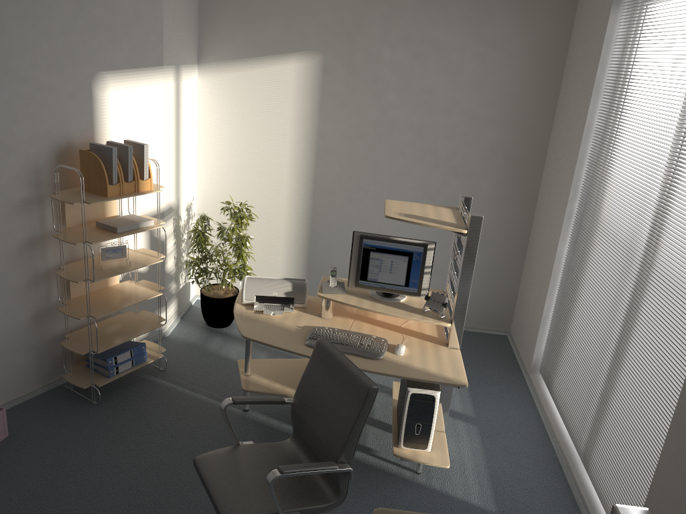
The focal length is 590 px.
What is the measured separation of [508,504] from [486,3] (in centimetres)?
364

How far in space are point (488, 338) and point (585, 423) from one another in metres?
1.75

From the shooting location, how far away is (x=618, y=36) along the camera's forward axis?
395cm

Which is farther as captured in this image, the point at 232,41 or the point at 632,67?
the point at 232,41

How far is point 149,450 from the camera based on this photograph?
3.56m

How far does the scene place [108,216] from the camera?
4066 millimetres

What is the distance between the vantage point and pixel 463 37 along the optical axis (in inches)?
187

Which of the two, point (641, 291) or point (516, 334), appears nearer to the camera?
point (641, 291)

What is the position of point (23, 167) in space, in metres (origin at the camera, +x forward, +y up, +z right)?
(3.53, 0.53, -1.90)

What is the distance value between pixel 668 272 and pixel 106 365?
3442 mm

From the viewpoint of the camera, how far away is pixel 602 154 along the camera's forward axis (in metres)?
3.99

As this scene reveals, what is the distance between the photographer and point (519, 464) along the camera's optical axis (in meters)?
3.76

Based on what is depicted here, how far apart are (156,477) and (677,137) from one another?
3322 mm

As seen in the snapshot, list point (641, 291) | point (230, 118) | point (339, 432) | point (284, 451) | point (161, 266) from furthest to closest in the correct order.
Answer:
point (230, 118)
point (161, 266)
point (641, 291)
point (284, 451)
point (339, 432)

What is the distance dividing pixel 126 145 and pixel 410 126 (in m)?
2.35

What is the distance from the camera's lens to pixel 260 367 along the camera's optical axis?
13.3ft

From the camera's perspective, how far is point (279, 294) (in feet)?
12.8

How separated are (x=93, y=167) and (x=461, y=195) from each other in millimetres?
2297

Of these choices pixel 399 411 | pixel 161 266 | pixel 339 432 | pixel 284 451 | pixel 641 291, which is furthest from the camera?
pixel 161 266

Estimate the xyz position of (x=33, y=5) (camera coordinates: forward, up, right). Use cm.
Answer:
(335, 142, -175)

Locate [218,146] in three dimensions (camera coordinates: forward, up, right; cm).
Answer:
(520, 96, -109)

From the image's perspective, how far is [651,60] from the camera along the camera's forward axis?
3.63m

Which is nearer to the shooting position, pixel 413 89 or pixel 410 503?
pixel 410 503
